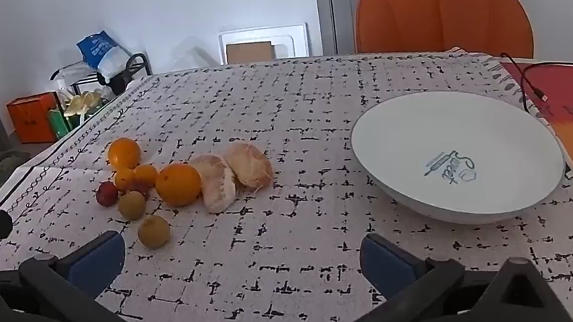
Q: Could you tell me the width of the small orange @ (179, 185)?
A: about 43 mm
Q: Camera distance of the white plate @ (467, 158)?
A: about 313 mm
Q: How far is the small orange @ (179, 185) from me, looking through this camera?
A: about 333 mm
